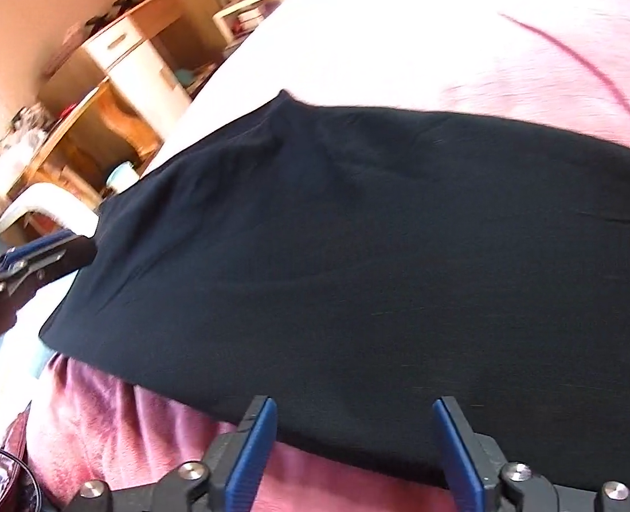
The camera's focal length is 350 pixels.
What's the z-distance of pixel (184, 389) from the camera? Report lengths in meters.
About 0.210 meters
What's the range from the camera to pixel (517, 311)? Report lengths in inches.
About 6.2 inches
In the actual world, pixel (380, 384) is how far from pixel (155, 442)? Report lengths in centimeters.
About 17.2 centimeters
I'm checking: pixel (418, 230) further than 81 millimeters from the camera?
Yes
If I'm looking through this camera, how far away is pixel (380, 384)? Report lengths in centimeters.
About 16.7 centimeters
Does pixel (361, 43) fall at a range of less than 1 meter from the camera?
Yes
